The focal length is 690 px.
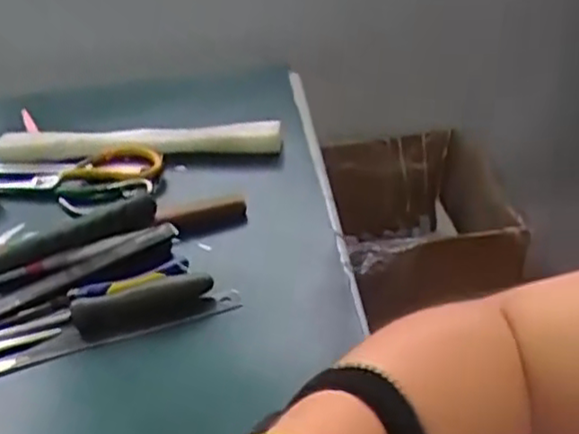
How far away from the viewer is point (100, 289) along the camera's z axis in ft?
1.710

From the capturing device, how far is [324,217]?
0.608 m

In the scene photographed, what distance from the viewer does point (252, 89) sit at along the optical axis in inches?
36.89

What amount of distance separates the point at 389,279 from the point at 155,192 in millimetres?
530

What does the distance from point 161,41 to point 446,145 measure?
2.015ft

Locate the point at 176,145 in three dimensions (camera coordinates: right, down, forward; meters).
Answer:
(-0.118, -0.074, 0.716)

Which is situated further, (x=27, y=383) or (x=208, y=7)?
(x=208, y=7)

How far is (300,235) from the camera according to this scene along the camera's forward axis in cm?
60.8

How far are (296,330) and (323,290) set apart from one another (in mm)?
38

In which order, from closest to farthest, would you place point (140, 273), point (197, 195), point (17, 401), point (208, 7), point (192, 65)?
1. point (17, 401)
2. point (140, 273)
3. point (197, 195)
4. point (208, 7)
5. point (192, 65)

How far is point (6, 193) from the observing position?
0.663 metres

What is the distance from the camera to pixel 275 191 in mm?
657

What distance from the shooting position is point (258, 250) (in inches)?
22.84

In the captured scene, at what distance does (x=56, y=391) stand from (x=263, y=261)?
0.609 feet

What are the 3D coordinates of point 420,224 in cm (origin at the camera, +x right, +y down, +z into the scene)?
(28.7, 1.7, 150.6)

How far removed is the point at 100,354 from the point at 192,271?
0.093 m

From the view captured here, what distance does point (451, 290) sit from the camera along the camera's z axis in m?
1.147

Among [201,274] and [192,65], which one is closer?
[201,274]

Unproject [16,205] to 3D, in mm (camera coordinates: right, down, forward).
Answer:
(-263, -11, 661)

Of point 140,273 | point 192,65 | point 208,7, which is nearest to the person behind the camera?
point 140,273

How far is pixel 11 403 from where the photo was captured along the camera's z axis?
0.484 m

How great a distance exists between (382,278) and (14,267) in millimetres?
658

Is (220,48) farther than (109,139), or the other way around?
(220,48)
